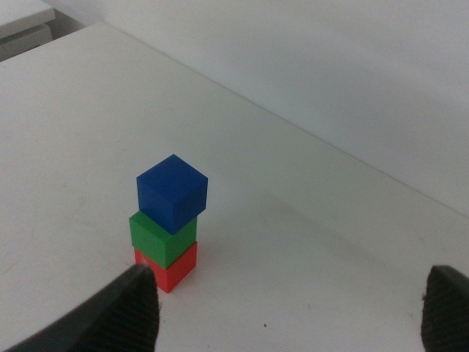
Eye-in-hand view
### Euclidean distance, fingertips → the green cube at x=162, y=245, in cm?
Roughly 35.5 cm.

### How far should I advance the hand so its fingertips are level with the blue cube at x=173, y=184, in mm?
Roughly 309 mm.

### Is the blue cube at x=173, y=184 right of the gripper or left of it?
Left.

